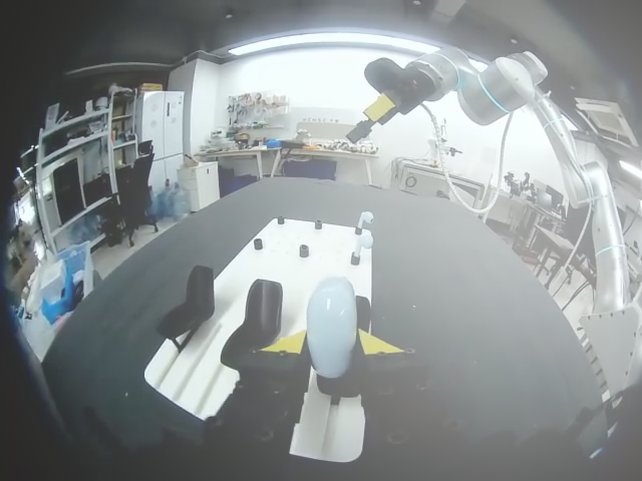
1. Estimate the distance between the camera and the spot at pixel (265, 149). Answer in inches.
93.9 inches.
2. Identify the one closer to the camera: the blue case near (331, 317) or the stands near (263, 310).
The blue case, it seems.
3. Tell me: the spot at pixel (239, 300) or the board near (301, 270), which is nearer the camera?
The spot at pixel (239, 300), I think.
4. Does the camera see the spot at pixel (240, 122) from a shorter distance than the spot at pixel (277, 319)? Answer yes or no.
no
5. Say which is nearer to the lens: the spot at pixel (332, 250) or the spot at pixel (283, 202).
The nearer one is the spot at pixel (332, 250).
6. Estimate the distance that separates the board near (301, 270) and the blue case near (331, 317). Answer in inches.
Around 5.8 inches.
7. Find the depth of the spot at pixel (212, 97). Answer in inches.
The camera is 97.6 inches from the spot at pixel (212, 97).
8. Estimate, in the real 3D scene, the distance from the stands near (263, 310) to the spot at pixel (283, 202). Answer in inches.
Just about 13.8 inches.
